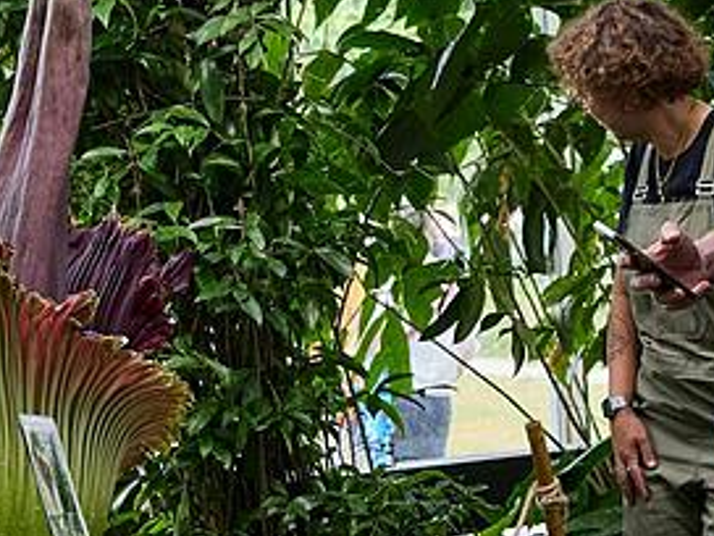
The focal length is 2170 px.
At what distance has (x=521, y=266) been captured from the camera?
3946 millimetres

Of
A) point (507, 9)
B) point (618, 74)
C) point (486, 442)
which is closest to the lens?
point (618, 74)

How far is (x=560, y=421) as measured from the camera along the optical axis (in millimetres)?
7509

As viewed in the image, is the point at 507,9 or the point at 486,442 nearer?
the point at 507,9

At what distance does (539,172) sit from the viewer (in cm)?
379

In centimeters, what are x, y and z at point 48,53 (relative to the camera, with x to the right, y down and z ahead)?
(-33, -23, 234)

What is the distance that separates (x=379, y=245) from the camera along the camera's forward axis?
344cm

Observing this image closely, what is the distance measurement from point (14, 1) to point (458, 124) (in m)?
0.79

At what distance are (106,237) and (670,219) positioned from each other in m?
0.99

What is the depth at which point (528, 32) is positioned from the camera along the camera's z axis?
3.55 metres

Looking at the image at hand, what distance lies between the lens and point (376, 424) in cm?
660

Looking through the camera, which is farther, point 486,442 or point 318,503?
point 486,442

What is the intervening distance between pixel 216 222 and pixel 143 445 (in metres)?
0.71

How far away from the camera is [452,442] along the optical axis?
24.1 feet

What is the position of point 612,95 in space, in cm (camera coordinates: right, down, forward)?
(35, -24, 295)

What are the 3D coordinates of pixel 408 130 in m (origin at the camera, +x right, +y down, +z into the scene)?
(0.08, -0.22, 3.50)

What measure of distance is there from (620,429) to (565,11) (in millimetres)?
932

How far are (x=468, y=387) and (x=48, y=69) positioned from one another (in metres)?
5.23

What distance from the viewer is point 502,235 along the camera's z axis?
386 centimetres

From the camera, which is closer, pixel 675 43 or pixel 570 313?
pixel 675 43

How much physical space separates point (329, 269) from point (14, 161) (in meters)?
0.95

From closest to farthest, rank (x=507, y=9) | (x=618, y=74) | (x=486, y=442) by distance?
(x=618, y=74) < (x=507, y=9) < (x=486, y=442)

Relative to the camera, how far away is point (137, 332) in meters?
2.33
